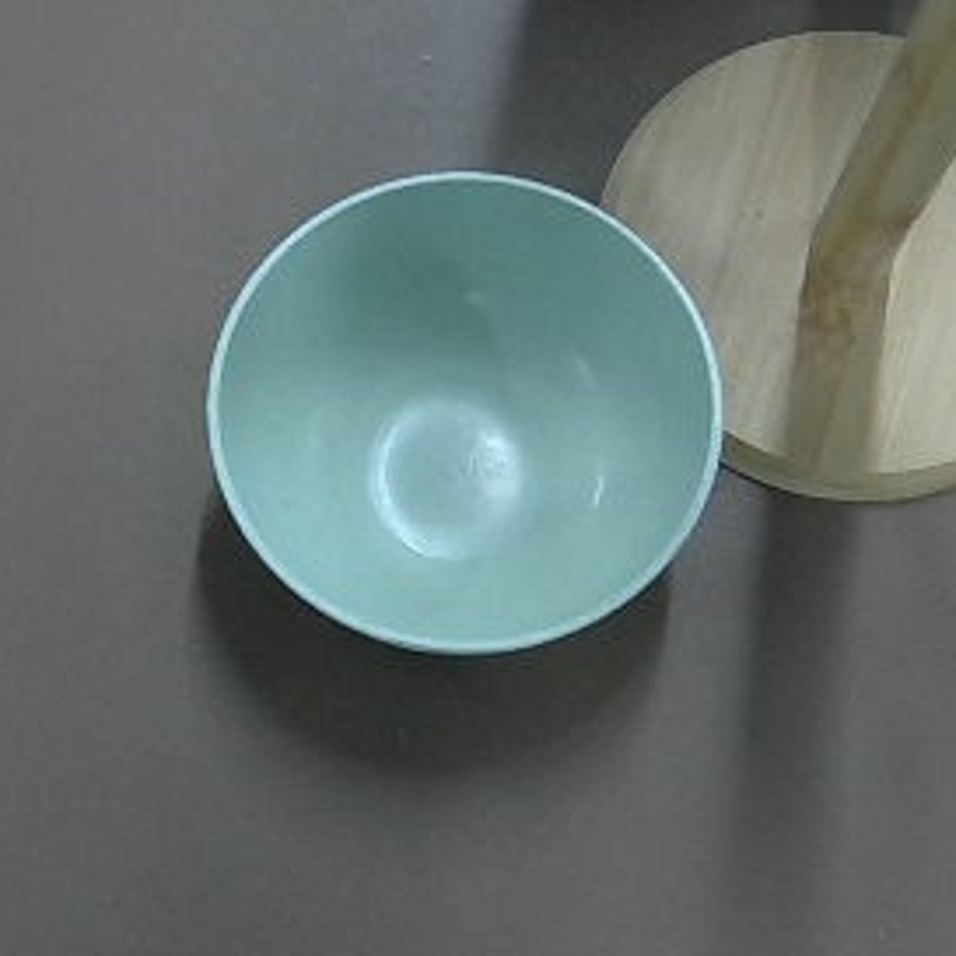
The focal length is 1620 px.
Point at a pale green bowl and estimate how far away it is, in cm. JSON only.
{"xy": [463, 376], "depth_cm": 47.2}
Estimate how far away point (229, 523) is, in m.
0.47
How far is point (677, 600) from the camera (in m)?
0.46
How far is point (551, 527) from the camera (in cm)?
45.8
